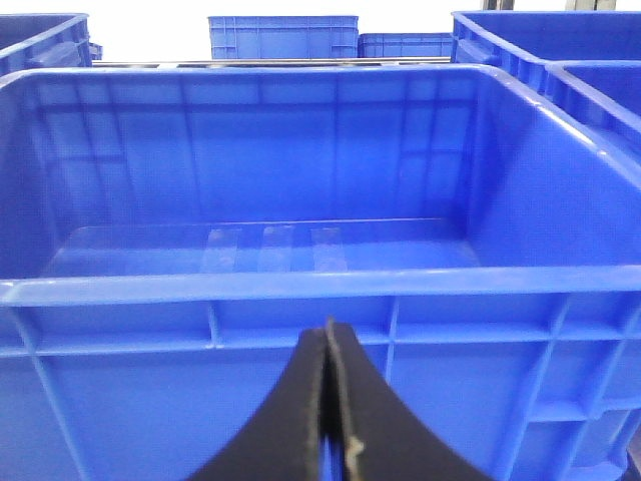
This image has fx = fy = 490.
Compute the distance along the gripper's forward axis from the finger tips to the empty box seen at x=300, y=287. 5.3cm.
